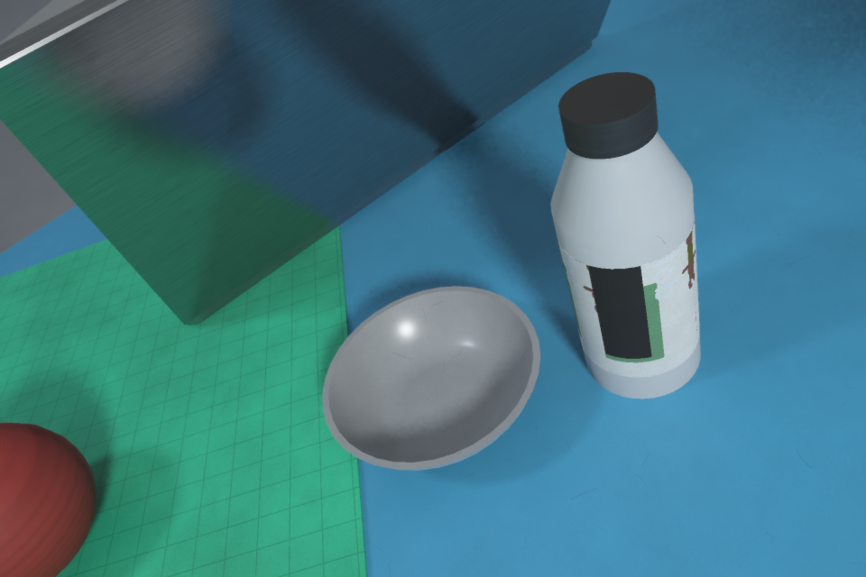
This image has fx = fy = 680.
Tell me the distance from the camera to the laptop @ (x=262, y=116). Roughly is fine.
It's roughly 30 cm from the lens.
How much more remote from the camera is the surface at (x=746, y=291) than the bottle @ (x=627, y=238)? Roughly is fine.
The surface at (x=746, y=291) is 8 cm farther back.
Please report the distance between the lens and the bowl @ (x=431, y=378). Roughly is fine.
Roughly 32 cm from the viewpoint.
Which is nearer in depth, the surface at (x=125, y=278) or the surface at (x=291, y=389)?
It looks like the surface at (x=291, y=389) is nearer.
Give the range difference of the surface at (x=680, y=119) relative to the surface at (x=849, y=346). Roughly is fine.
Something like 14 cm.
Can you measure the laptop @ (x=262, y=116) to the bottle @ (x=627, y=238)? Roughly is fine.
Close to 17 cm.
